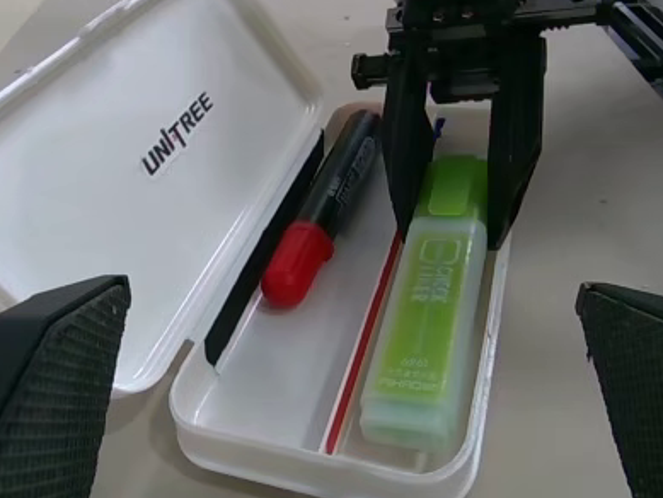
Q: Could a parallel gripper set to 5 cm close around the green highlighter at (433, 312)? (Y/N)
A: Y
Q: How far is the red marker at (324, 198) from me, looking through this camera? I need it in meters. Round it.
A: Along the camera's viewing axis, the red marker at (324, 198) is 0.25 m out.
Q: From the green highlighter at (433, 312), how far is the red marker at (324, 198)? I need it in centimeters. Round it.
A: The distance from the green highlighter at (433, 312) to the red marker at (324, 198) is 7 cm.
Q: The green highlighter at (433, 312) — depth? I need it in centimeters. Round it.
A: The green highlighter at (433, 312) has a depth from the camera of 20 cm.
